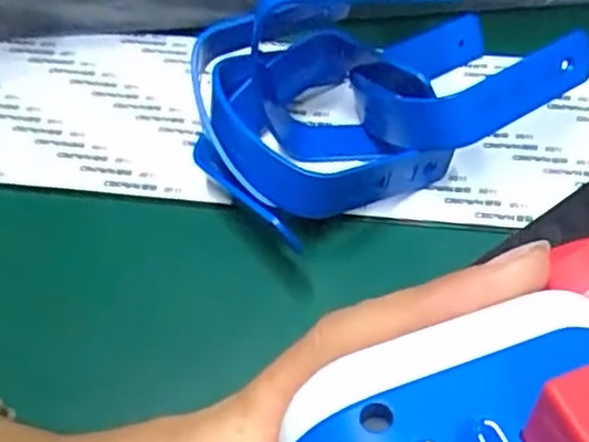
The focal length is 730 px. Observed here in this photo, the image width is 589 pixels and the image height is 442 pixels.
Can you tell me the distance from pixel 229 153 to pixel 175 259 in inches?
2.82

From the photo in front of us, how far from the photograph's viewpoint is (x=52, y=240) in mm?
330

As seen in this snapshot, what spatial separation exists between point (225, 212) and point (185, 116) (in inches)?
2.03

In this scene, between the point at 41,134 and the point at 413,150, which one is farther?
the point at 41,134

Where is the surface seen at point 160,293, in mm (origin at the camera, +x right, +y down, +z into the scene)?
(-59, 33, 336)

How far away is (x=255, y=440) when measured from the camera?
13.8cm

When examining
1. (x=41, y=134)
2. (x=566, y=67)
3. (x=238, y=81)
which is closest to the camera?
(x=566, y=67)

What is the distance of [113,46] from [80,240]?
0.317 ft

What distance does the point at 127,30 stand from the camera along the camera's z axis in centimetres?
36.9

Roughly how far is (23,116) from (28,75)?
2.7 centimetres

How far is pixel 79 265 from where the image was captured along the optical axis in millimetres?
336

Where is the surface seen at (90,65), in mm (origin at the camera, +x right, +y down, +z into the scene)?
(-91, -69, 355)

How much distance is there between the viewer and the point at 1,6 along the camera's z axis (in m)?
0.359

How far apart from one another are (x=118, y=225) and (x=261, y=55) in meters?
0.092

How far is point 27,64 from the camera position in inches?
14.25

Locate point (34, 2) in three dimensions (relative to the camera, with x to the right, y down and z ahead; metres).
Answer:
(-0.114, -0.096, 0.356)

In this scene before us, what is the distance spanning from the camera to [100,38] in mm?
367

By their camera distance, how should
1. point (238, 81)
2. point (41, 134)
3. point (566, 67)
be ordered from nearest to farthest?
1. point (566, 67)
2. point (238, 81)
3. point (41, 134)

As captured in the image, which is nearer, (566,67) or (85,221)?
(566,67)

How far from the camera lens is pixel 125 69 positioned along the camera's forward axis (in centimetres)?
35.1

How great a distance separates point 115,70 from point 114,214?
76mm

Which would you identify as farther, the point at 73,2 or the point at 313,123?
the point at 73,2

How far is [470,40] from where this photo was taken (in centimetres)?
32.6
